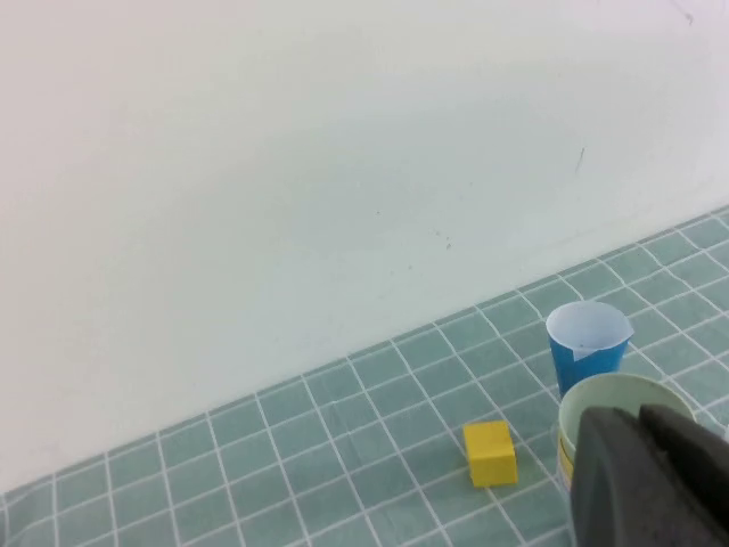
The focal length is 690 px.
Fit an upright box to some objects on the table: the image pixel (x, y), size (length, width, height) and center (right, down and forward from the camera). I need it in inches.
yellow cube: [490, 450]; [1.5, 1.4, 1.5]; [4.0, 5.9, 22.2] in

